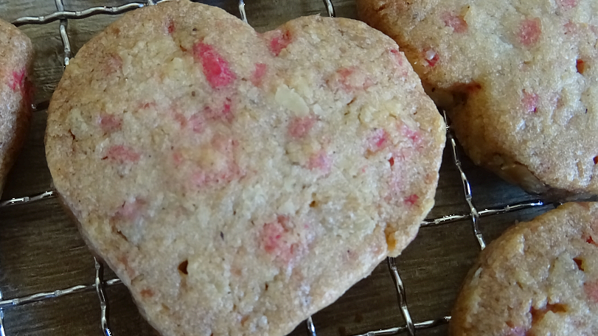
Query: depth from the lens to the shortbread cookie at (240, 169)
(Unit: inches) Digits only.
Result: 5.0
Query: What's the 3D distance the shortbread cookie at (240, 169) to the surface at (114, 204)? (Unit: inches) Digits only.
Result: 0.7
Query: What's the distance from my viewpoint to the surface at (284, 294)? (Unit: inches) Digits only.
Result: 4.8
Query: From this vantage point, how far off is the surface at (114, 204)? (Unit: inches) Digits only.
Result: 5.0
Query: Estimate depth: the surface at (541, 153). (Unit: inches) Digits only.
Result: 5.3
